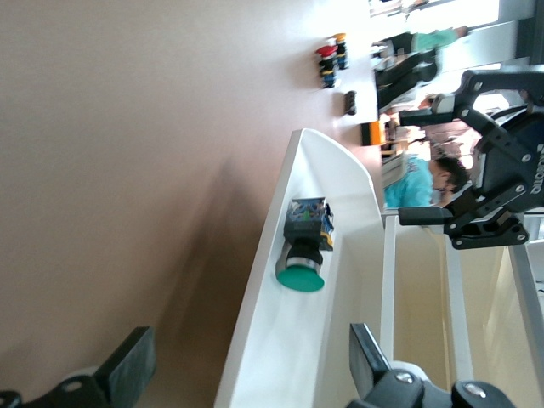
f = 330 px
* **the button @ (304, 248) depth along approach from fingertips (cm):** 10.7
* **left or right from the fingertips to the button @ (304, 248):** right
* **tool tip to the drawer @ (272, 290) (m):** 0.104
